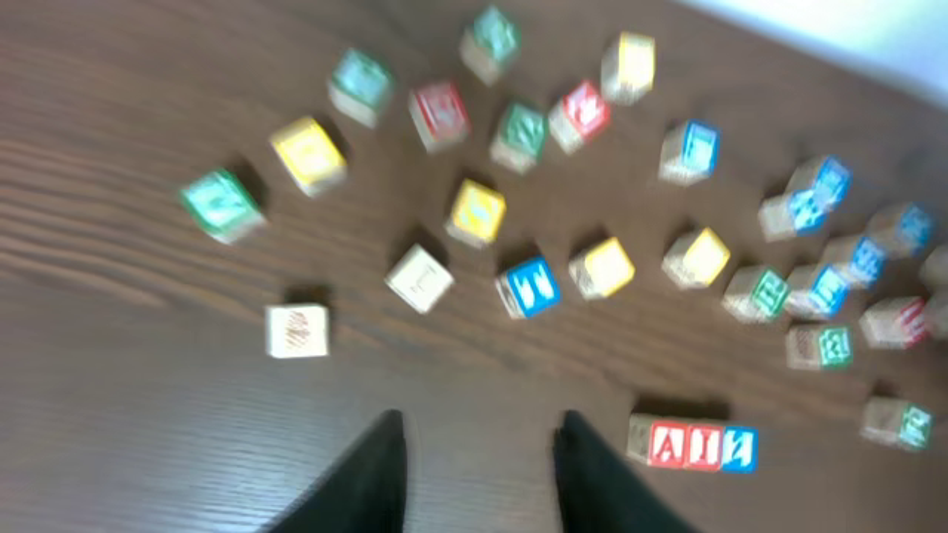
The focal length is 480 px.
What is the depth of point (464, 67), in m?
0.366
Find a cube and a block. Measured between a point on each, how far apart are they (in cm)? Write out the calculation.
Cube: at (581, 111), depth ≈ 35.0 cm
Block: at (419, 280), depth ≈ 30.8 cm
Offset across the image ≈ 16.5 cm
Depth offset = 35.0 - 30.8 = 4.2 cm
Total distance = √(offset across the image² + depth offset²) = √(16.5² + 4.2²) = 17.0 cm
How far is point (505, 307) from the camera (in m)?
0.352
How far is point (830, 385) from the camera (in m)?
0.419
